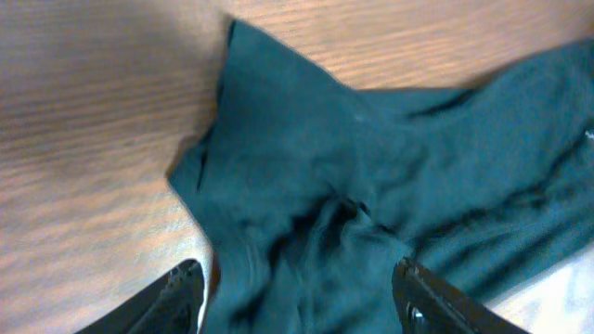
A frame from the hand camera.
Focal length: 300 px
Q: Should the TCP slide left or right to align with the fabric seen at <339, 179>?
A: Right.
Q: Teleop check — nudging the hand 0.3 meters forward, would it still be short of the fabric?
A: No.
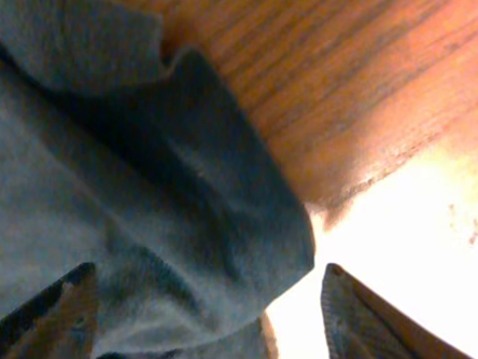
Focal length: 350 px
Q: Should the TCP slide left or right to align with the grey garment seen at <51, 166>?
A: Left.
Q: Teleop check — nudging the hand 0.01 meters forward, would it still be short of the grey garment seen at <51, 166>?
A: Yes.
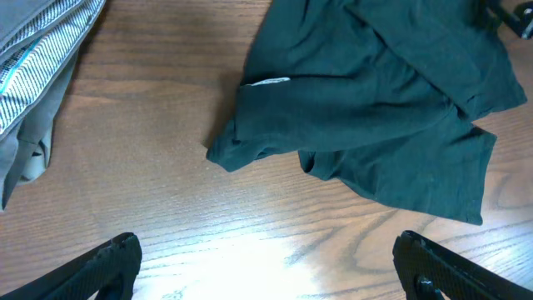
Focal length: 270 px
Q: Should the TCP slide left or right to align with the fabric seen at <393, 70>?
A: Right.
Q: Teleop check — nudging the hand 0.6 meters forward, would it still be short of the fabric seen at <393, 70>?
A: No.
